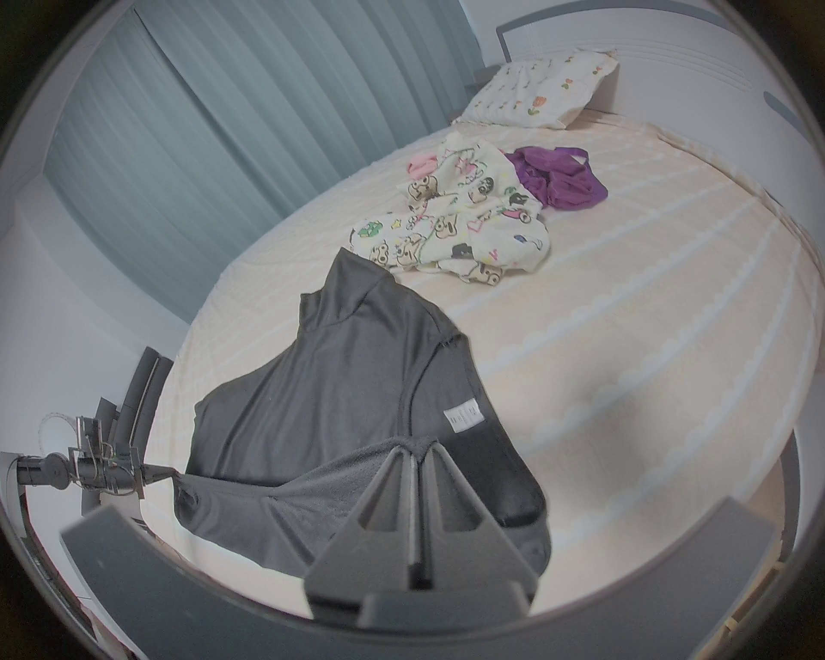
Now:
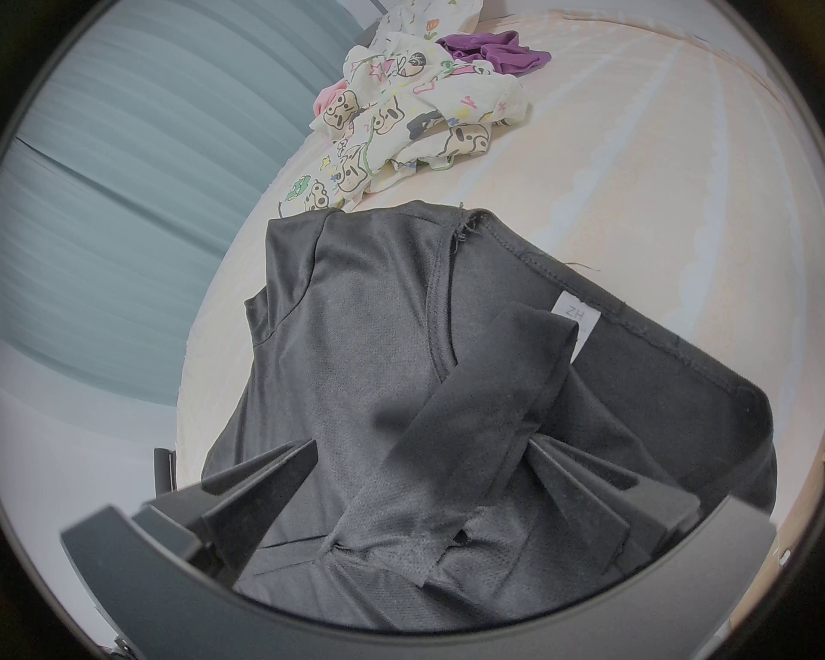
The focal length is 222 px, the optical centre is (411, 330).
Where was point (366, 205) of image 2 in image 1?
[409, 276]
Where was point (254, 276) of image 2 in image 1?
[310, 268]
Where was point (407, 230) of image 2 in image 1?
[421, 321]
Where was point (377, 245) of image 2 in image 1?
[402, 319]
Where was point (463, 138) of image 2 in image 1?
[483, 271]
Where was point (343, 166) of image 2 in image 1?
[405, 246]
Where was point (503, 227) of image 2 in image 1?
[468, 349]
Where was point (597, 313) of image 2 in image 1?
[482, 417]
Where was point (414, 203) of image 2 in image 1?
[433, 305]
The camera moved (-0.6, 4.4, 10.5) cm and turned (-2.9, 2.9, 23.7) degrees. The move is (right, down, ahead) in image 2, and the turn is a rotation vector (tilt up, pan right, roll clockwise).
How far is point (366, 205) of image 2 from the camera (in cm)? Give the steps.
In image 1: (409, 276)
Lens distortion: too large to triangulate
Depth ≈ 20.2 cm
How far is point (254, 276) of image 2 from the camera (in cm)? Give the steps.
In image 1: (310, 268)
Lens distortion: too large to triangulate
Depth ≈ 35.5 cm
